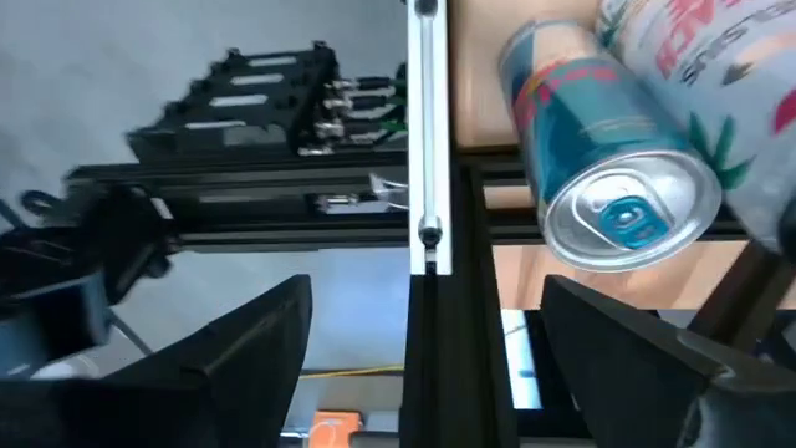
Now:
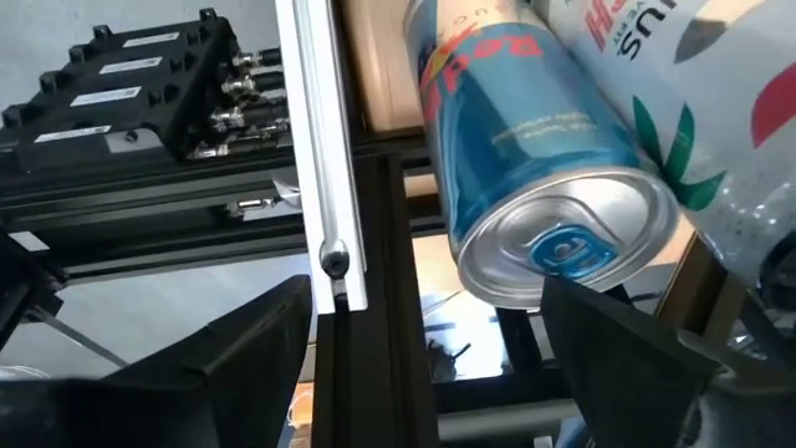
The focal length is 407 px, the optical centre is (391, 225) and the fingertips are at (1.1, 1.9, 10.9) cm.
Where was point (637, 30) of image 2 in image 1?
[695, 65]
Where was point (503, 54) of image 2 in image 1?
[585, 78]
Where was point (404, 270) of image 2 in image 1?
[485, 262]
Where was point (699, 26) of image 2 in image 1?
[741, 62]
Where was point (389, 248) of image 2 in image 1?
[471, 235]
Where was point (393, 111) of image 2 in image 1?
[476, 132]
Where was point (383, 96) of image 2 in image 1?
[470, 119]
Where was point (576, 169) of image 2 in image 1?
[637, 149]
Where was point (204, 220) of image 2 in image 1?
[299, 209]
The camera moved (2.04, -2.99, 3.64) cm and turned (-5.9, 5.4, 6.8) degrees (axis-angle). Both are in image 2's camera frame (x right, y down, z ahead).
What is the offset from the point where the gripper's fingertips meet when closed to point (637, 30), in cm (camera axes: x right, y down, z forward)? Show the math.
In image 1: (695, 65)
Lens distortion: small
Corrected for the turn = (695, 65) rotated by (5.9, -5.4, -6.8) degrees = (630, -7)
Disparity in y = -7 - 30 = -37 px
Pixels from centre = -7 - 225 = -232 px
Depth = (focal length * move down - pixels from centre * move ahead) / disparity = (407 * (-2.99) - (-232) * 3.64) / (-37) = (-1216.93 - (-844.48)) / (-37) = -372.45 / (-37) = 10.1 cm
Right of the camera: about 6.2 cm
Down from the camera: about -5.0 cm
From the fingertips = (right, down, depth) - fingertips = (6.2, -5.0, 10.1) - (1.1, 1.9, 10.9) = (5.1, -6.9, -0.8) cm
Between the fingers? no
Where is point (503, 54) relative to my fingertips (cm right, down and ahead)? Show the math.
In image 1: (585, 78)
Lens distortion: small
Corrected for the turn = (585, 78) rotated by (5.9, -5.4, -6.8) degrees = (526, 15)
Disparity in y = 15 - 54 = -39 px
Pixels from centre = 15 - 225 = -210 px
Depth = (focal length * move down - pixels from centre * move ahead) / disparity = (407 * (-2.99) - (-210) * 3.64) / (-39) = (-1216.93 - (-764.4)) / (-39) = -452.53 / (-39) = 11.6 cm
Right of the camera = (x - centre x) * depth / focal length = (503 - 391) * 11.6 / 407 = 3.2 cm
Down from the camera = (y - centre y) * depth / focal length = (54 - 225) * 11.6 / 407 = -4.9 cm
From the fingertips = (right, down, depth) - fingertips = (3.2, -4.9, 11.6) - (1.1, 1.9, 10.9) = (2.1, -6.8, 0.7) cm
Between the fingers? no
